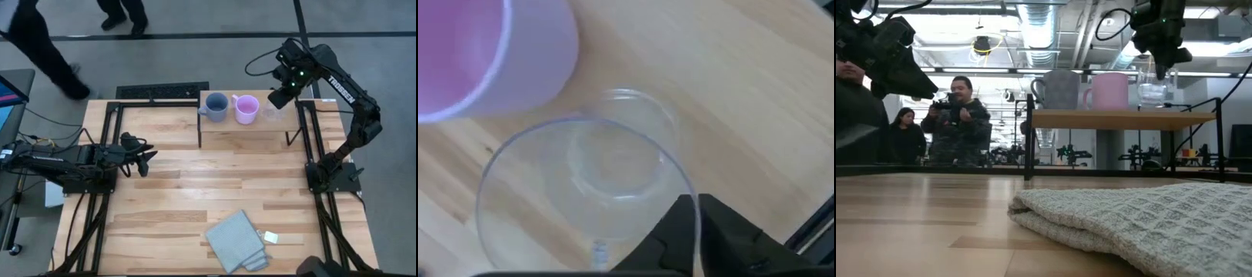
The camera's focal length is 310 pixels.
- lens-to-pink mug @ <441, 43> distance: 17.0 centimetres
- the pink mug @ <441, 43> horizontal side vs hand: left
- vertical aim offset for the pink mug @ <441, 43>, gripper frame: up: 5.2 centimetres
